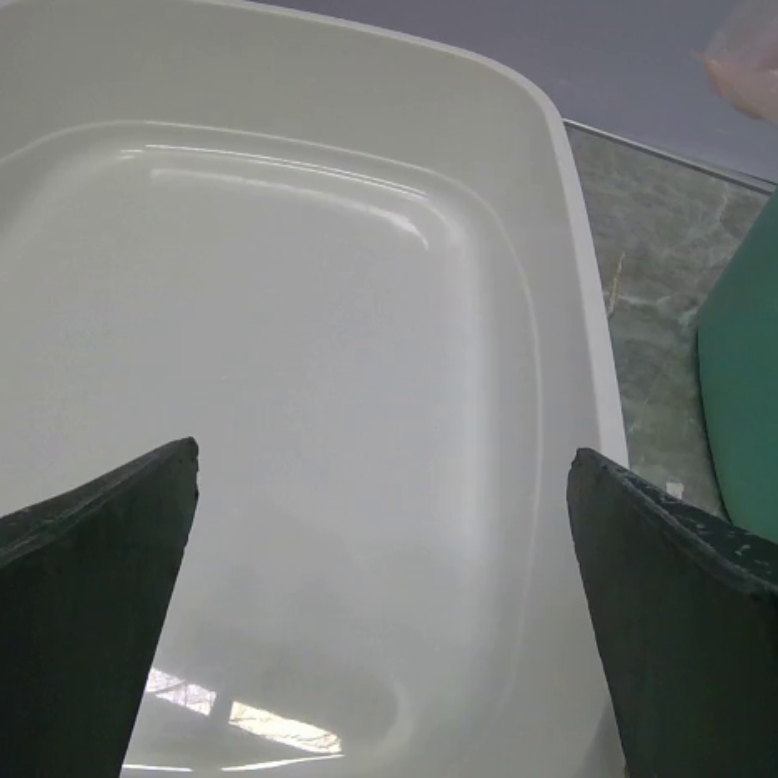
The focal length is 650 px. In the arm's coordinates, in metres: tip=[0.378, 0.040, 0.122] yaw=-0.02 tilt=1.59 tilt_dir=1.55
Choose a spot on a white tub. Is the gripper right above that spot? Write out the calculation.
White tub: pixel (287, 237)
Where the gripper would land: (337, 620)
Gap right in the picture ≈ -0.042 m
Gap up in the picture ≈ 0.195 m
Picture right, in the arm's axes = (cos(yaw), sin(yaw)) = (cos(-0.02), sin(-0.02)) = (1.000, -0.020)
Picture up, in the arm's axes = (-sin(yaw), cos(yaw)) = (0.020, 1.000)
Move = gap right × picture right + gap up × picture up = -0.042 × (1.000, -0.020) + 0.195 × (0.020, 1.000) = (-0.038, 0.196) m
Goal = tip + move = (0.378, 0.040) + (-0.038, 0.196) = (0.340, 0.236) m
Distance to move = √((-0.038)² + 0.196²) = 0.200 m
Lined up (within 0.02 m)? 0.200 ≥ 0.02, so no
